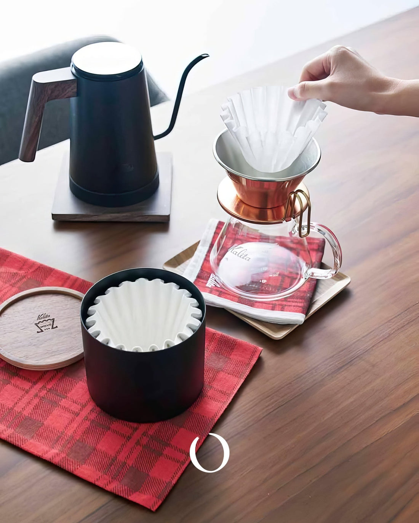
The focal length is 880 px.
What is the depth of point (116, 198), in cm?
106.2
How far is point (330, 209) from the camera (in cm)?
108.7
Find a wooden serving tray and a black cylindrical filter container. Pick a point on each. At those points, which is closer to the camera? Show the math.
Wooden serving tray: at (265, 326), depth ~ 92.2 cm
Black cylindrical filter container: at (144, 369), depth ~ 77.4 cm
Comparison: 77.4 < 92.2
Closer to the camera: black cylindrical filter container
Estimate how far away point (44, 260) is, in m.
1.002
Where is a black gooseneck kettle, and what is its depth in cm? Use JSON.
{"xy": [103, 123], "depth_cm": 100.2}
